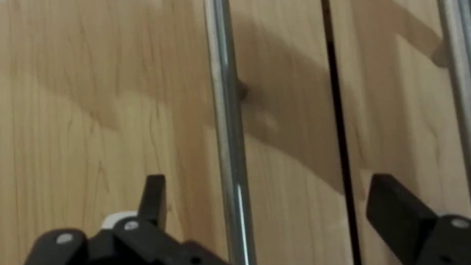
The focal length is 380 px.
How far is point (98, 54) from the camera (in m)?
0.224
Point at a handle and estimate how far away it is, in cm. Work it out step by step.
Position in the image: (230, 135)
Edge pixels: (217, 136), (242, 133)
Apparent size = √((242 - 217)² + (136 - 133)²) = 25 px
Actual size ≈ 1.1 cm
Depth = focal length · actual size / apparent size = 380 · 1.1 / 25 = 16.7 cm
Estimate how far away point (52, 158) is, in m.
0.232
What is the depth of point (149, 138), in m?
0.211
